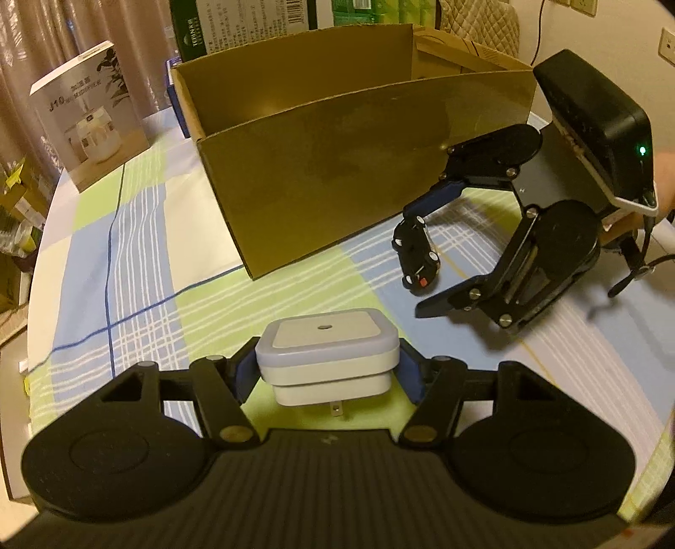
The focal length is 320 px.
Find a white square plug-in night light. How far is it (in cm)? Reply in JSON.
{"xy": [328, 352], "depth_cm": 11.6}
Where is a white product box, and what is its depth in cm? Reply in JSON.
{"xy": [90, 126], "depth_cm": 30.5}
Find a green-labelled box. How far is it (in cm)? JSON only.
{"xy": [236, 25], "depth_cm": 31.2}
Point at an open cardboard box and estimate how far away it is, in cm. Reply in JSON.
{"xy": [337, 156], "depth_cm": 19.4}
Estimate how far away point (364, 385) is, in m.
0.12
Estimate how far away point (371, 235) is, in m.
0.27
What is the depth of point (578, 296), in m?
0.21
